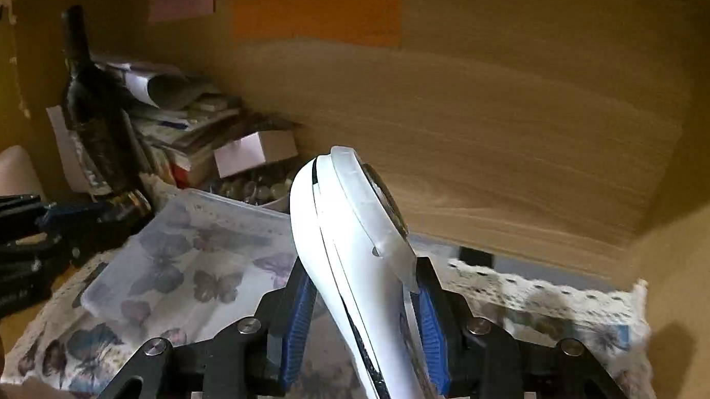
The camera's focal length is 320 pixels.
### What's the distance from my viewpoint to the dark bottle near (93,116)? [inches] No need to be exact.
9 in

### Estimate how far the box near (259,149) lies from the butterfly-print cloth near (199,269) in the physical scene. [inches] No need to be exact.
6 in

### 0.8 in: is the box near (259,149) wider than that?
yes

